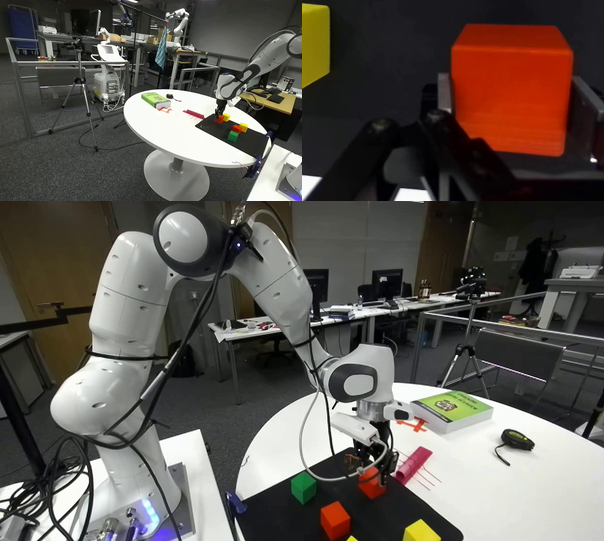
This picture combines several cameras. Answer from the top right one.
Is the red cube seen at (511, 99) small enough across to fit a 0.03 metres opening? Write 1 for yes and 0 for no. 0
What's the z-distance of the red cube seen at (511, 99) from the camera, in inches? 6.3 inches
